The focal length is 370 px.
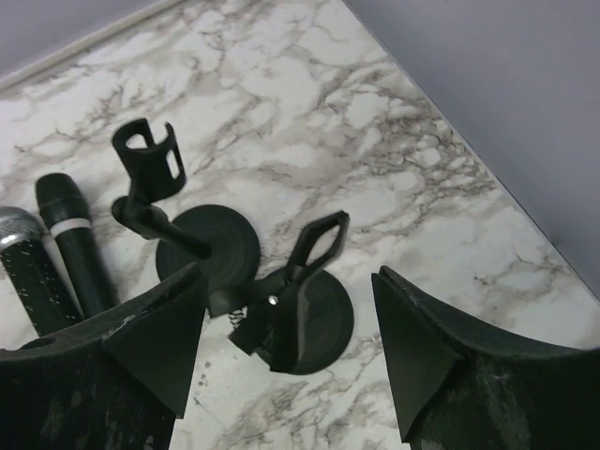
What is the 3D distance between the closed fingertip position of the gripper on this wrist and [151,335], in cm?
6.4

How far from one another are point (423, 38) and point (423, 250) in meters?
0.255

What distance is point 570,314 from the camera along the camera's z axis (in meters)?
0.372

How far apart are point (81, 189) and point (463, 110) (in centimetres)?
46.2

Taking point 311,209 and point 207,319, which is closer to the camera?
point 207,319

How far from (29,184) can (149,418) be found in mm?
458

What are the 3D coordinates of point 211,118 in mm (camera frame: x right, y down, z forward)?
(-113, -134, 451)

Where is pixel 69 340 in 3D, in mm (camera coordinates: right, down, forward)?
(-50, 24, 78)

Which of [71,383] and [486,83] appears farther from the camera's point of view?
[486,83]

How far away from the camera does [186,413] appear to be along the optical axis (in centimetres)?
35.9

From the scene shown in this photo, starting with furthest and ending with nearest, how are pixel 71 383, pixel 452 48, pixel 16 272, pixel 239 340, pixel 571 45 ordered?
pixel 452 48, pixel 16 272, pixel 571 45, pixel 239 340, pixel 71 383

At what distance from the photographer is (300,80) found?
18.19 inches

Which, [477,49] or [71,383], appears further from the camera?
[477,49]

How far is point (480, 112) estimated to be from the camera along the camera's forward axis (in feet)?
1.351

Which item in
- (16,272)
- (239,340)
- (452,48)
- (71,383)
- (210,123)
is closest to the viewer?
(71,383)

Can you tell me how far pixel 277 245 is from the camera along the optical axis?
40.3 centimetres

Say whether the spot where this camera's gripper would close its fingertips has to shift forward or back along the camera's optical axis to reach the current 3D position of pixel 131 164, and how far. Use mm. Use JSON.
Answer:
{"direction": "forward", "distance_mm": 84}

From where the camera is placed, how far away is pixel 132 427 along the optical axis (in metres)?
0.085

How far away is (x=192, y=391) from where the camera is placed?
1.195 feet

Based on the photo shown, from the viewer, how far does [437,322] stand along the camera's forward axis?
0.283 ft

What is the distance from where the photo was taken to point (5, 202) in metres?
0.429

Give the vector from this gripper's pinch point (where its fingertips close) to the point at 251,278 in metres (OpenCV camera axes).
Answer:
(-0.048, 0.034, 0.238)

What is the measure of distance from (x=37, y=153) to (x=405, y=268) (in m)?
0.460

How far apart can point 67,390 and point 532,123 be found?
1.377 ft

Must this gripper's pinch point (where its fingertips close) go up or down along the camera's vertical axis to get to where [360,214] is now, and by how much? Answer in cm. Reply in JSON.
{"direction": "up", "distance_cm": 3.5}

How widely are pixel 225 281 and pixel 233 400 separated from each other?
117mm

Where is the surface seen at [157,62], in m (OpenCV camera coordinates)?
(-0.192, -0.217, 0.478)
